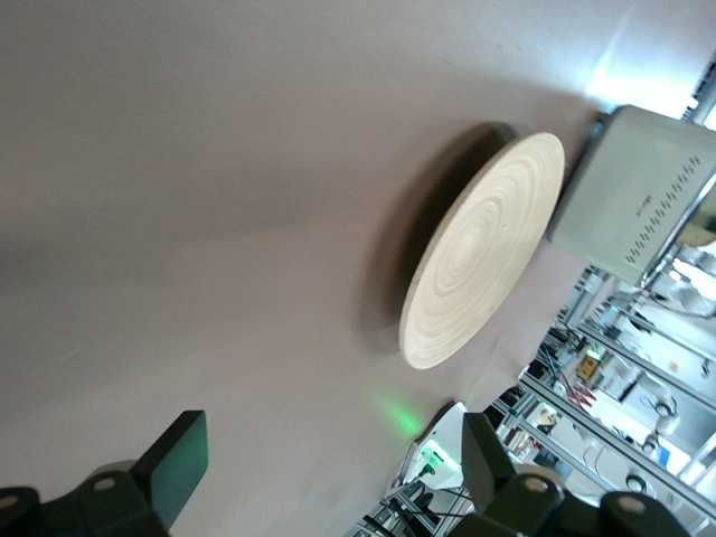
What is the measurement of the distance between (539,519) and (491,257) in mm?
505

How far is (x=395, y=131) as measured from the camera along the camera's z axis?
1.079 ft

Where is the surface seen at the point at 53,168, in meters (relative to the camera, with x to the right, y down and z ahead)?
(-0.127, -0.043, 0.177)

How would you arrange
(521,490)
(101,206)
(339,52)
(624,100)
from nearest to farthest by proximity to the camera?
(521,490) < (101,206) < (339,52) < (624,100)

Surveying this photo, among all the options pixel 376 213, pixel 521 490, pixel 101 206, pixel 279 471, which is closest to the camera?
pixel 521 490

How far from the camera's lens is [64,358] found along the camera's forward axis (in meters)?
0.23

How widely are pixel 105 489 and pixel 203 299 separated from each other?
180mm

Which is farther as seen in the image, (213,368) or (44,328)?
(213,368)

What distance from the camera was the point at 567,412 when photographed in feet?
4.71

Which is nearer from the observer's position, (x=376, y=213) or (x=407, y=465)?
(x=376, y=213)

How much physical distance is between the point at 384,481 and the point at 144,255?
0.78 m

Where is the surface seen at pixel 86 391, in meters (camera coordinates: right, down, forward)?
(-0.157, 0.067, 0.245)

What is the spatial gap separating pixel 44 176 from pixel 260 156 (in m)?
0.11

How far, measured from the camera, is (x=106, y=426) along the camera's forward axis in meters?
0.27

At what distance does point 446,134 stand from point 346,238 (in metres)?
0.13

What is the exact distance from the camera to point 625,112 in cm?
64.9

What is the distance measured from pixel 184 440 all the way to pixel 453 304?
0.46 m

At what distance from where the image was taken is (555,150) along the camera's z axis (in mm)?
483

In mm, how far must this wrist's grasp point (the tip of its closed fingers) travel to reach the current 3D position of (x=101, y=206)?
149

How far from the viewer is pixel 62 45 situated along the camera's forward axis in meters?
0.16

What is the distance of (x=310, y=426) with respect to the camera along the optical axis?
486mm

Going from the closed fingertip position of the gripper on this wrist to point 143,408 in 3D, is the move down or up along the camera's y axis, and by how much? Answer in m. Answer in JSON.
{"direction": "down", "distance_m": 0.028}

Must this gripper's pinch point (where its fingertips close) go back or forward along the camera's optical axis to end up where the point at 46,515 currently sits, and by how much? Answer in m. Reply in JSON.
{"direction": "back", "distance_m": 0.064}

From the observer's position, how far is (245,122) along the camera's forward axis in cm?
23.2

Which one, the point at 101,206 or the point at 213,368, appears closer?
the point at 101,206

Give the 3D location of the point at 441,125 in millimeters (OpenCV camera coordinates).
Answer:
(68, -126, 370)

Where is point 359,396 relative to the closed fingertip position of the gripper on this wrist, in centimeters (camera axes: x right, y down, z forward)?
(0.8, 9.2, 37.8)
